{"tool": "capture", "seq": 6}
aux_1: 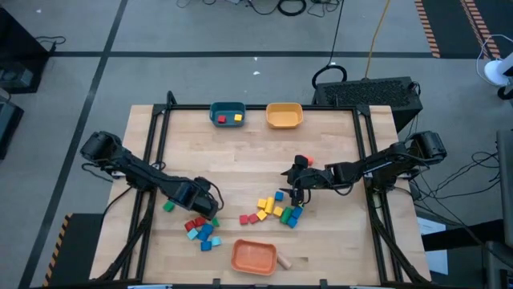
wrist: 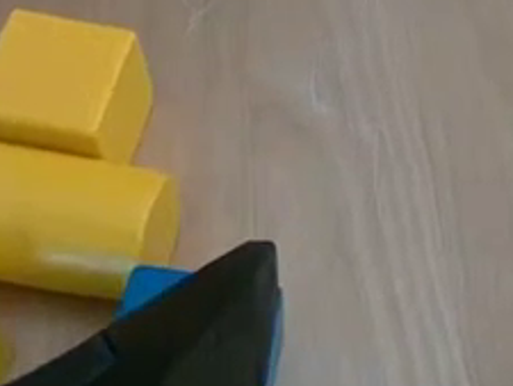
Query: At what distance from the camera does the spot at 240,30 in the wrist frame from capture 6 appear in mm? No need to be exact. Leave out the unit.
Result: 216
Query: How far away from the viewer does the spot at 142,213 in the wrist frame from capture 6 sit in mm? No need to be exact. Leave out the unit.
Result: 164
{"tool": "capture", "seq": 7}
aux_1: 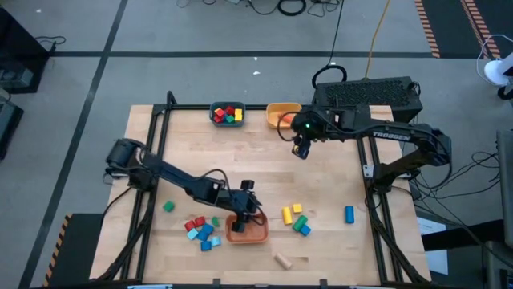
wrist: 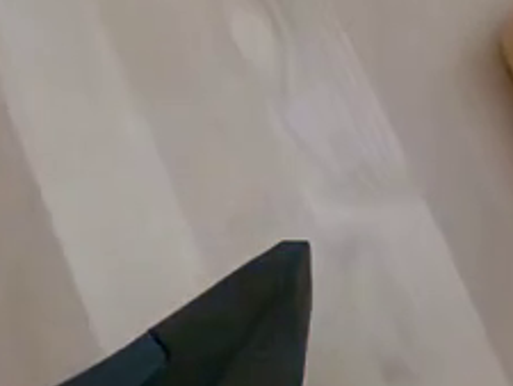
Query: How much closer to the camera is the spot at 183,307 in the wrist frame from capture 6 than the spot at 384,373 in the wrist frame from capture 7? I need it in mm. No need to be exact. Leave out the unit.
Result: 209
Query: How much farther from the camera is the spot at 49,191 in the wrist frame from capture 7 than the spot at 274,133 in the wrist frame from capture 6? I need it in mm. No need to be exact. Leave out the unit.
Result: 105
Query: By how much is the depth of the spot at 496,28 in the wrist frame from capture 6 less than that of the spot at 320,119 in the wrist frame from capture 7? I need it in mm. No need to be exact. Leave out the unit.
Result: 101
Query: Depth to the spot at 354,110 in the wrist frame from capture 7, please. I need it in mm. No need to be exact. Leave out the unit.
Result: 314
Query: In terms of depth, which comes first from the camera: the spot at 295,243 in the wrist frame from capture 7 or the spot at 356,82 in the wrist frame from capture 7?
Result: spot at 295,243 in the wrist frame from capture 7
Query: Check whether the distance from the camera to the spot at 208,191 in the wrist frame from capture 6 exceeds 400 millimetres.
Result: No.
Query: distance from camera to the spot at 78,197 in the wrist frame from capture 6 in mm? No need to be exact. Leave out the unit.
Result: 165
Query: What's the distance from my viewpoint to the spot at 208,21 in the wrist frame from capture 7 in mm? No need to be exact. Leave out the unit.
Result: 320
